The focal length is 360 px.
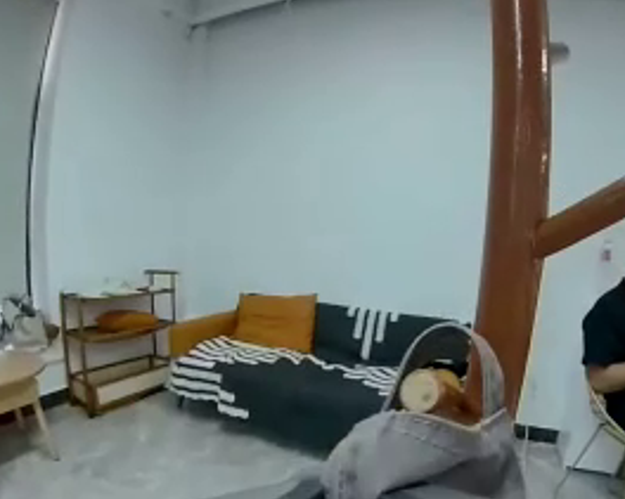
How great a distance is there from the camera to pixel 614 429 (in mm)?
893

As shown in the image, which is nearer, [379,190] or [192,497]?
[192,497]

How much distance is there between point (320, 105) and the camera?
2216 millimetres

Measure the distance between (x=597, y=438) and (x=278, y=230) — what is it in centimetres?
218.1

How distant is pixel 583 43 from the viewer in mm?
1592

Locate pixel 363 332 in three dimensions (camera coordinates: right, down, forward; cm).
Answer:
(29.1, 47.3, 198.2)

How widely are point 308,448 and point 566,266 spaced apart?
1659mm

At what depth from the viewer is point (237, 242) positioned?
8.008 feet

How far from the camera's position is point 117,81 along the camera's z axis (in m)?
2.12

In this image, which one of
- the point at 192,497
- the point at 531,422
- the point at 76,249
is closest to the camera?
the point at 192,497

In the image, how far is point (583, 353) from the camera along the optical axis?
1057 mm

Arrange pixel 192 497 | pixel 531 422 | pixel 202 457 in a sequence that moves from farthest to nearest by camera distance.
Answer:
pixel 531 422 > pixel 202 457 > pixel 192 497

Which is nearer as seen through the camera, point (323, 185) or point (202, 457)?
point (202, 457)

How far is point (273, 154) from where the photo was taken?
234.1 cm

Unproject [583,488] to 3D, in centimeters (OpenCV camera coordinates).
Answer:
(127.1, 108.2, 115.9)

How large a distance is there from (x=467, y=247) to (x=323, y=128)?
1.13 meters

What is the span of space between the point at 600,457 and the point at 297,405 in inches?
61.34

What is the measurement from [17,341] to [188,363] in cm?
96.6

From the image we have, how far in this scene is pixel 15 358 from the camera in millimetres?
1397

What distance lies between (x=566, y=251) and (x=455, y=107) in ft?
3.28

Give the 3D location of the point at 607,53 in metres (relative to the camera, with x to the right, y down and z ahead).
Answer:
(1.592, -1.169, 1.539)

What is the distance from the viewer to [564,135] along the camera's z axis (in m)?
1.65

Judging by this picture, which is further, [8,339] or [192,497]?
[8,339]
